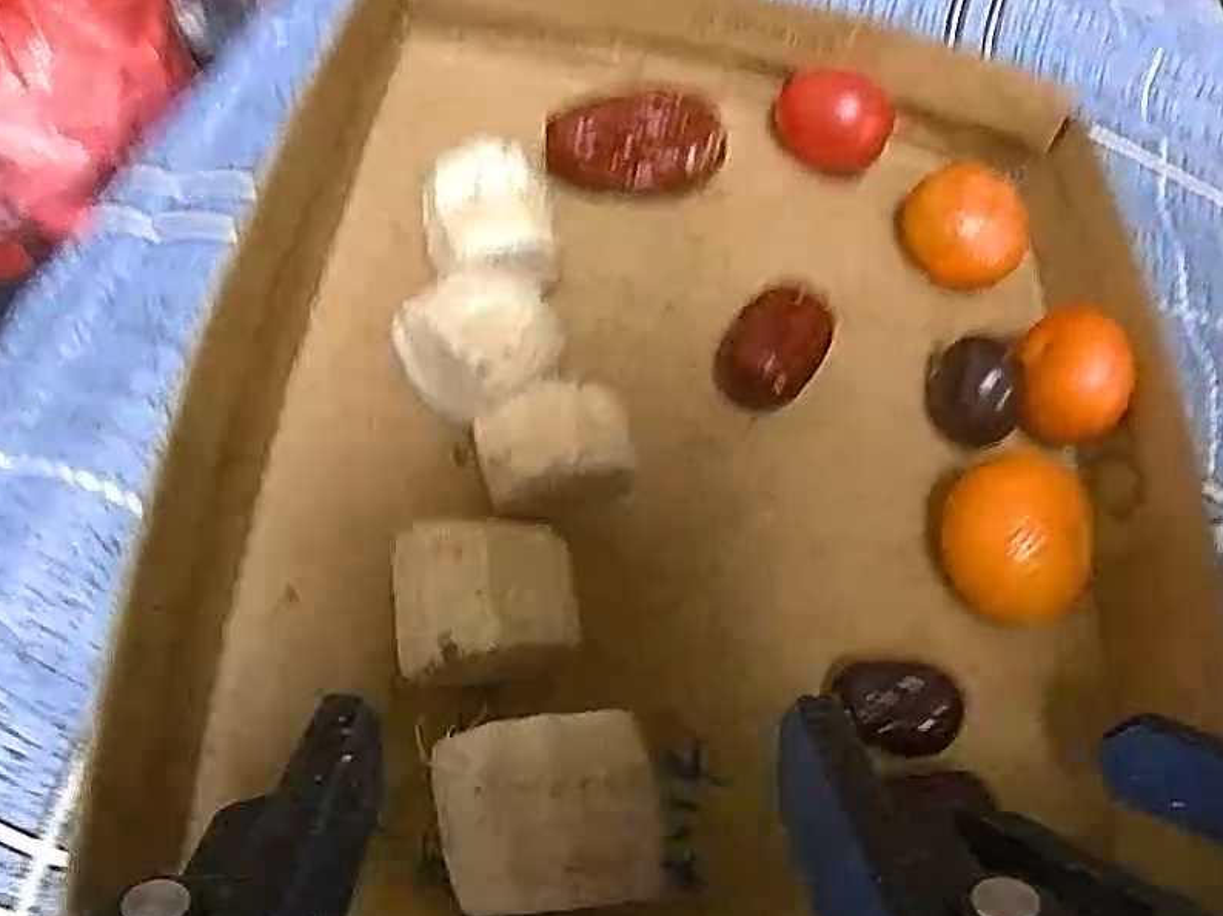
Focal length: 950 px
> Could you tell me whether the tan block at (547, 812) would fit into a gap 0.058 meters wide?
yes
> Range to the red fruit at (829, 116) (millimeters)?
234 millimeters
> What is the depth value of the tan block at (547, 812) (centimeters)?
13.5 centimeters
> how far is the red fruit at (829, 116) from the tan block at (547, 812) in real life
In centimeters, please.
19.0 centimeters
